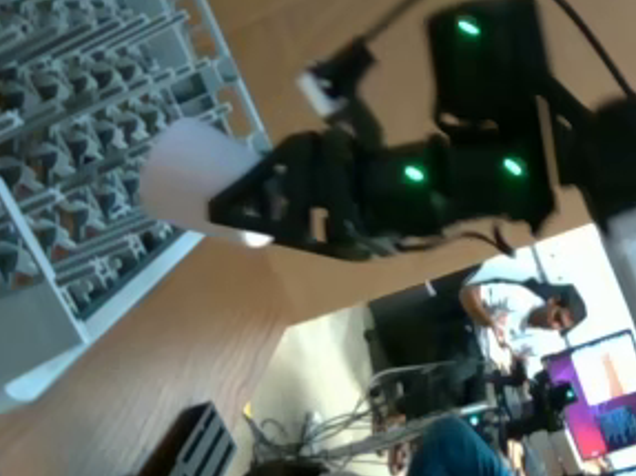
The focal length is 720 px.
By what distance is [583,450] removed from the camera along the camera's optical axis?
278.1 cm

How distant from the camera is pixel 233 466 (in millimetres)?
723

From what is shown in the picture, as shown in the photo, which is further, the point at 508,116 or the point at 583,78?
the point at 583,78

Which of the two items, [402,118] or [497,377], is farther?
[497,377]

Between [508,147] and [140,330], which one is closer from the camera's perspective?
[508,147]

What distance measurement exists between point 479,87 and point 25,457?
38.5 centimetres

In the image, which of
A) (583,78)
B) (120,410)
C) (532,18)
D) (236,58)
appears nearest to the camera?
(532,18)

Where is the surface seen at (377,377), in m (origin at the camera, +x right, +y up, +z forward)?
(0.261, -0.604, 3.069)

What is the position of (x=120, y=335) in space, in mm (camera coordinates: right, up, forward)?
(-174, -87, 646)

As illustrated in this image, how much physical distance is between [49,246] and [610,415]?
266.0 cm

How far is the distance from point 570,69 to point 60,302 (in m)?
0.683

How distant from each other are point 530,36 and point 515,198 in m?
0.092

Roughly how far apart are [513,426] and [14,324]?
7.655 feet

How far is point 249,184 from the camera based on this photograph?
0.435 m

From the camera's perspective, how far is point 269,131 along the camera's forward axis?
972 millimetres

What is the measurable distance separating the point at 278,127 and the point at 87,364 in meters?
0.472

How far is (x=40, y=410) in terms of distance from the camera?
0.526m

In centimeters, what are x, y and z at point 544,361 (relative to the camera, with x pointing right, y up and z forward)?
(86.9, -47.7, 269.5)

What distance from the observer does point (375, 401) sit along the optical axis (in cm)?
301.0

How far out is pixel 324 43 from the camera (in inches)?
36.31

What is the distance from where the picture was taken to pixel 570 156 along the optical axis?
1.296ft

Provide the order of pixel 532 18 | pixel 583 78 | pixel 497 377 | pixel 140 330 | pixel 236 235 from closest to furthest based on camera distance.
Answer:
1. pixel 532 18
2. pixel 236 235
3. pixel 140 330
4. pixel 583 78
5. pixel 497 377

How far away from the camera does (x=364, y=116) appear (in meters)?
0.473
